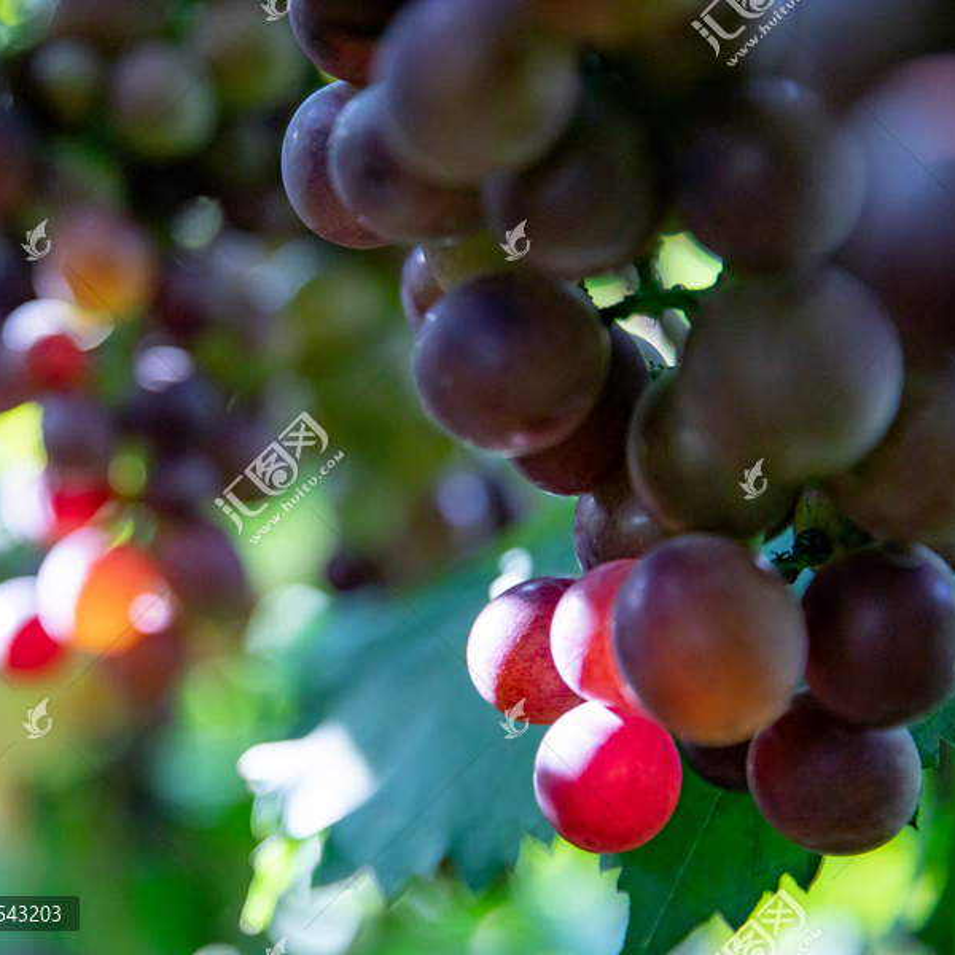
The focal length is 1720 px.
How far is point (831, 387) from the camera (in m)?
0.162
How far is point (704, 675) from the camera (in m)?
0.163
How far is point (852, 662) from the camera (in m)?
0.178
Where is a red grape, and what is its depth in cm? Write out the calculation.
Location: (607, 779)
Edges: (553, 725), (659, 830)
Size in pixels = √((659 - 553)² + (830 - 725)²) = 149 px
Real size ≈ 1.7 cm
Distance = focal length × real size / size in pixels = 1720 × 1.7 / 149 = 19.6 cm
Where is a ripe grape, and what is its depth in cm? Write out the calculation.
Location: (793, 373)
Edges: (682, 371), (901, 374)
Size in pixels = √((901 - 682)² + (374 - 371)²) = 219 px
Real size ≈ 2.1 cm
Distance = focal length × real size / size in pixels = 1720 × 2.1 / 219 = 16.5 cm
